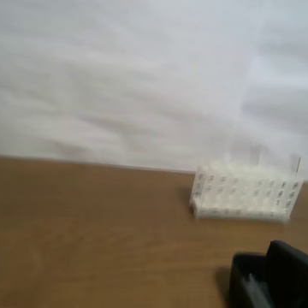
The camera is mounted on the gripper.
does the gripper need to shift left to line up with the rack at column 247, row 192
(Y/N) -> N
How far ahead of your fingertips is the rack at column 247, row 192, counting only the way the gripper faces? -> Still 33.9 centimetres.
